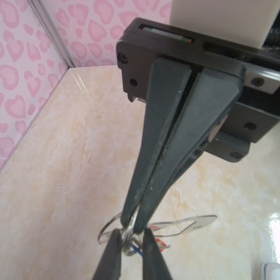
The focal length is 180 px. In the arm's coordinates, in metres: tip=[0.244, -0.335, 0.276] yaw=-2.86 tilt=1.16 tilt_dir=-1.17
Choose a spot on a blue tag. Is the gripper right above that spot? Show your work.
Blue tag: at (137, 249)
Going straight down, the gripper lands at: (128, 239)
Gap right in the image ≈ 0.005 m
Gap up in the image ≈ -0.005 m
Image right, in the arm's axes = (cos(yaw), sin(yaw)) = (cos(-2.86), sin(-2.86)) = (-0.961, -0.278)
Image up, in the arm's axes = (-sin(yaw), cos(yaw)) = (0.278, -0.961)
Move = gap right × image right + gap up × image up = 0.005 × (-0.961, -0.278) + (-0.005) × (0.278, -0.961) = (-0.006, 0.003) m
Target = tip + move = (0.244, -0.335) + (-0.006, 0.003) = (0.238, -0.332) m
Length of the move = √((-0.006)² + 0.003²) = 0.007 m
Lined up (within 0.02 m)? 0.007 < 0.02, so yes
